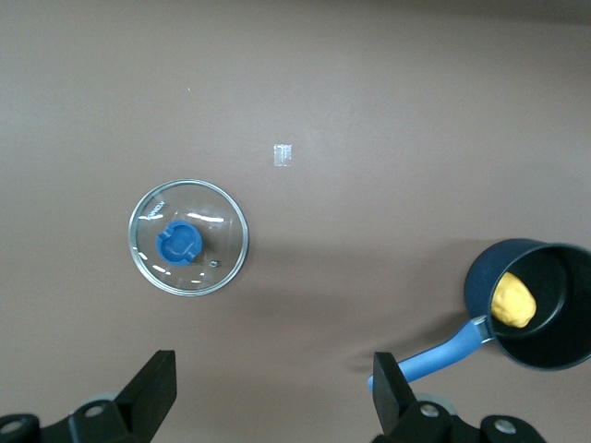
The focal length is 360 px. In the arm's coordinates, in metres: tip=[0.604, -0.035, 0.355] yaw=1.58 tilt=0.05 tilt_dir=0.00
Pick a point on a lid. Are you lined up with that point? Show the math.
Lid: pixel (187, 226)
Where the gripper would land: (291, 233)
Gap right in the picture ≈ -0.135 m
Gap up in the picture ≈ 0.021 m
Picture right, in the arm's axes = (cos(yaw), sin(yaw)) = (cos(1.58), sin(1.58)) = (-0.009, 1.000)
Picture up, in the arm's axes = (-sin(yaw), cos(yaw)) = (-1.000, -0.009)
Move = gap right × picture right + gap up × picture up = -0.135 × (-0.009, 1.000) + 0.021 × (-1.000, -0.009) = (-0.020, -0.135) m
Goal = tip + move = (0.604, -0.035) + (-0.020, -0.135) = (0.584, -0.170) m
Length of the move = √((-0.020)² + (-0.135)²) = 0.136 m
Lined up (within 0.02 m)? 0.136 ≥ 0.02, so no
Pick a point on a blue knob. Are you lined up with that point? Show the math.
Blue knob: pixel (179, 244)
Where the gripper would land: (291, 233)
Gap right in the picture ≈ -0.149 m
Gap up in the picture ≈ -0.003 m
Picture right, in the arm's axes = (cos(yaw), sin(yaw)) = (cos(1.58), sin(1.58)) = (-0.009, 1.000)
Picture up, in the arm's axes = (-sin(yaw), cos(yaw)) = (-1.000, -0.009)
Move = gap right × picture right + gap up × picture up = -0.149 × (-0.009, 1.000) + (-0.003) × (-1.000, -0.009) = (0.004, -0.149) m
Goal = tip + move = (0.604, -0.035) + (0.004, -0.149) = (0.608, -0.184) m
Length of the move = √(0.004² + (-0.149)²) = 0.149 m
Lined up (within 0.02 m)? 0.149 ≥ 0.02, so no
